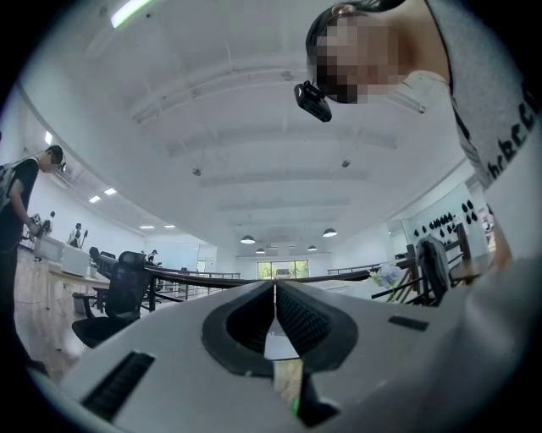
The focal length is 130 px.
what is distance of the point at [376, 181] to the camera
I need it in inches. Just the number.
136.3

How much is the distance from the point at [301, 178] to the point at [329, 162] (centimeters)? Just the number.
84.3

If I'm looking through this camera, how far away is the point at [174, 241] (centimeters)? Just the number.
501.7

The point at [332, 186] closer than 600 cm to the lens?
yes

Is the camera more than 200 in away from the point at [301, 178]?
no

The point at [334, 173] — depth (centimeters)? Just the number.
328.1

